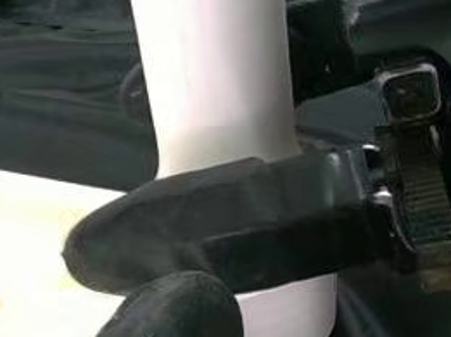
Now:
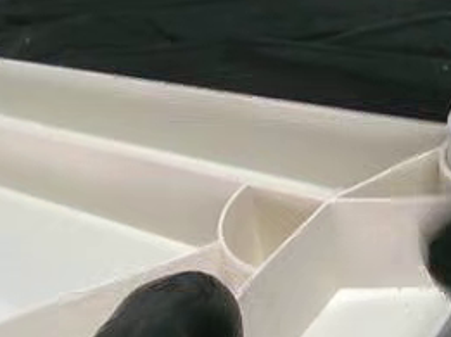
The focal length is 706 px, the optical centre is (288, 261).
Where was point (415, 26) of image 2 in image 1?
hidden
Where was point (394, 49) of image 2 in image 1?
hidden
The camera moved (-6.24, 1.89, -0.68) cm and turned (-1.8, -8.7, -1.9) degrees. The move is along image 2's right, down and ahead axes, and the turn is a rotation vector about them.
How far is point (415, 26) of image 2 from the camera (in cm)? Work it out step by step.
In image 1: hidden, so can't triangulate
Depth ~ 39.3 cm
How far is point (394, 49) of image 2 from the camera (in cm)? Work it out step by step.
In image 1: hidden, so can't triangulate
Depth ~ 37.3 cm
